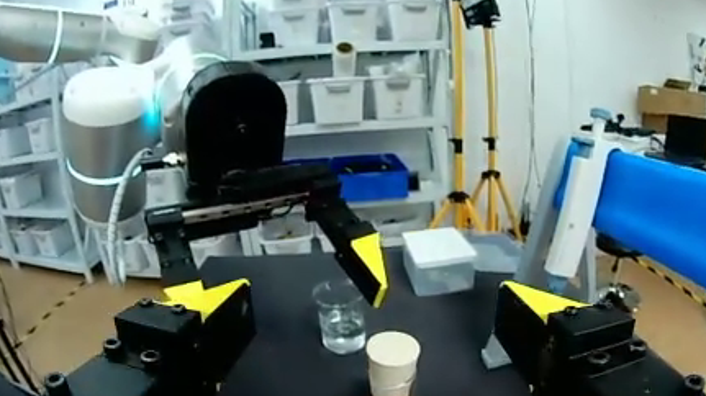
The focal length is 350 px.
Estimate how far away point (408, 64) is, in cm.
165.0
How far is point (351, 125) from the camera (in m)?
1.78
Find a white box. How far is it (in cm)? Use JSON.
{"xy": [334, 94], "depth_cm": 169.1}
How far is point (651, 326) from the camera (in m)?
1.19
